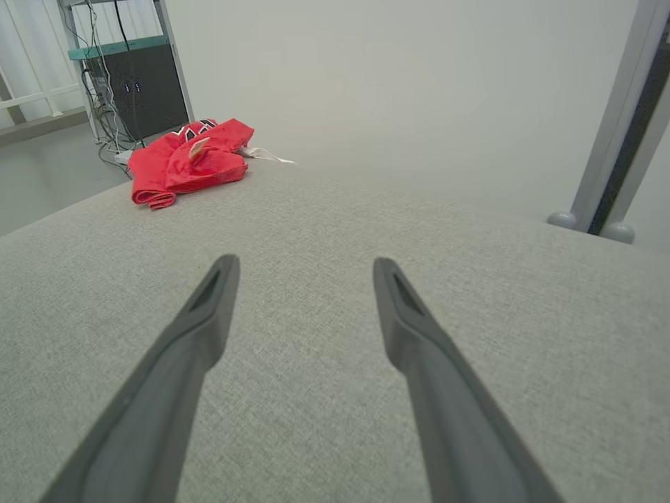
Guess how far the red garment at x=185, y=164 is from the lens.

It's roughly 41.9 centimeters from the lens.

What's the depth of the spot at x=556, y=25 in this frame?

Looks like 46.1 centimeters.

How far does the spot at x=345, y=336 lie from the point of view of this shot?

It's roughly 21.2 centimeters from the lens.

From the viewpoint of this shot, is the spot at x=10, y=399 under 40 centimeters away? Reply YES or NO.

YES.

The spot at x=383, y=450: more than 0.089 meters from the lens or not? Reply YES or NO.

YES.

